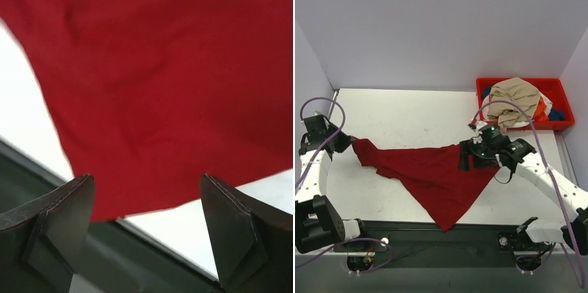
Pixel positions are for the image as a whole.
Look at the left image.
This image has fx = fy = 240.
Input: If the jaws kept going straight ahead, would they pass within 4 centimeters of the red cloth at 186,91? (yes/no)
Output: no
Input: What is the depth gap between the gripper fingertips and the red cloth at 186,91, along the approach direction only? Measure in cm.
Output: 14.5 centimeters.
